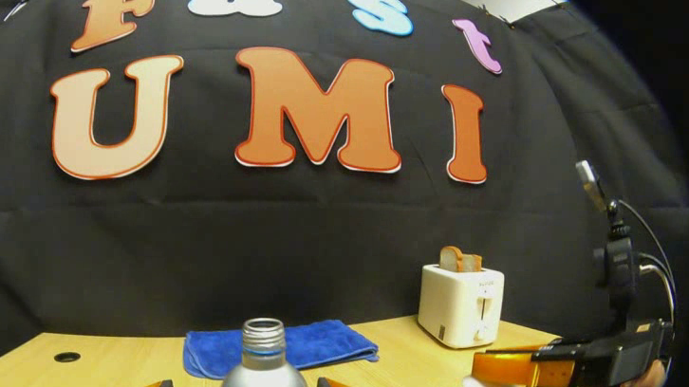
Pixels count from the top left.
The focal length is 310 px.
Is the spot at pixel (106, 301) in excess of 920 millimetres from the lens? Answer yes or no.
no
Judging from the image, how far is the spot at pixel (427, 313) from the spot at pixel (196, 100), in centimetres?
65.3 centimetres
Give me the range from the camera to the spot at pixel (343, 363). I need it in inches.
15.4 inches
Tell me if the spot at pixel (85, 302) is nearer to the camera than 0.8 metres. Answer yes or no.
yes
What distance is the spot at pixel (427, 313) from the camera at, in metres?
0.586 metres
